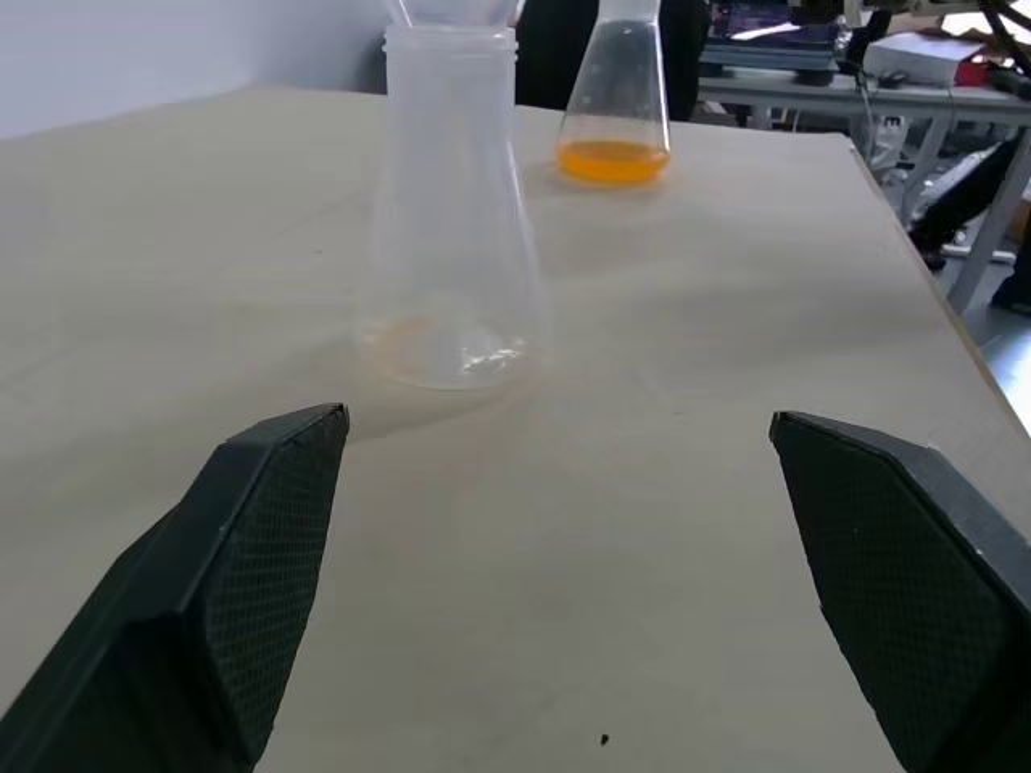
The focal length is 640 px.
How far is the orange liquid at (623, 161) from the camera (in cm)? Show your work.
Real size ≈ 8.6 cm
Edge pixels: (558, 161), (667, 161)
Size in the image = 667 - 558 = 109 px
Depth = focal length · real size / size in the image = 640 · 8.6 / 109 = 50.5 cm
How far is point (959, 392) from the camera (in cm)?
28.3
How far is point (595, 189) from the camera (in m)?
0.529
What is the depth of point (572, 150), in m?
0.495
